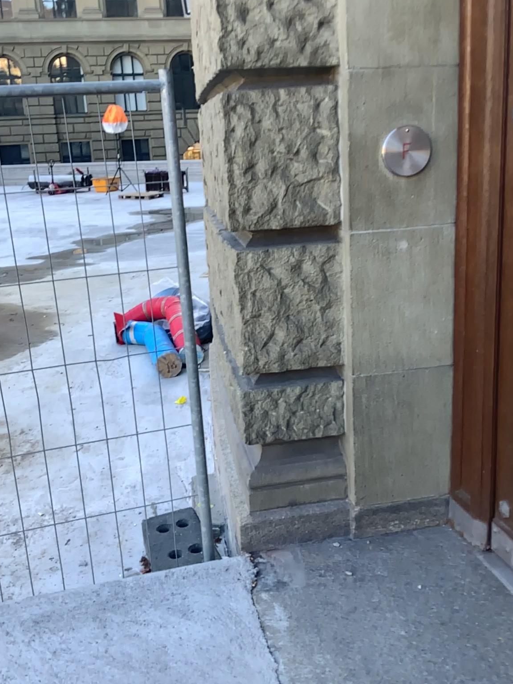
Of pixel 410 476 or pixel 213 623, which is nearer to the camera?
pixel 213 623

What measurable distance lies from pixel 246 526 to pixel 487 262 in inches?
49.9

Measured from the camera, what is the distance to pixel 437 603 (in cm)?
225

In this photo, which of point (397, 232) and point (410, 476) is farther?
point (410, 476)

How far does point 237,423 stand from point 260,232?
0.82m

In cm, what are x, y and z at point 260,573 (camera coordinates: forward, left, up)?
(247, -1, -80)

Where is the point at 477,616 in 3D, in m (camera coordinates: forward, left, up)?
(2.18, -0.67, -0.83)

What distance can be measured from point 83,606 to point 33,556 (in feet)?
2.69

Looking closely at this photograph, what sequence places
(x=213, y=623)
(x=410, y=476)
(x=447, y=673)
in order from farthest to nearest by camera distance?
(x=410, y=476) > (x=213, y=623) > (x=447, y=673)

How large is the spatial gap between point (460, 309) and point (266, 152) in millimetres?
868

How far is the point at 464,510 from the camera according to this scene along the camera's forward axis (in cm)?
259

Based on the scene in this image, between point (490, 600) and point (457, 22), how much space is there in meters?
1.82

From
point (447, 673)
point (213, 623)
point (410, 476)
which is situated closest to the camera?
point (447, 673)

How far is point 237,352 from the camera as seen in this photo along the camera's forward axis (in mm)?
2664

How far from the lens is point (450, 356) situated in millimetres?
2526

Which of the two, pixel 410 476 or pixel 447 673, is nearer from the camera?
pixel 447 673

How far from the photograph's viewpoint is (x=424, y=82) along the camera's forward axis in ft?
7.31

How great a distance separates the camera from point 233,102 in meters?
2.24

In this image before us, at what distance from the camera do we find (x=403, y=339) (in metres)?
2.47

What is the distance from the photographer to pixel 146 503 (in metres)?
3.48

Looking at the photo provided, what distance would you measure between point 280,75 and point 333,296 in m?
0.75

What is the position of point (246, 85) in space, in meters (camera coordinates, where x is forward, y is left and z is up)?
(2.23, 0.03, 0.82)

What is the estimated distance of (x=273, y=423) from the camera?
8.37ft
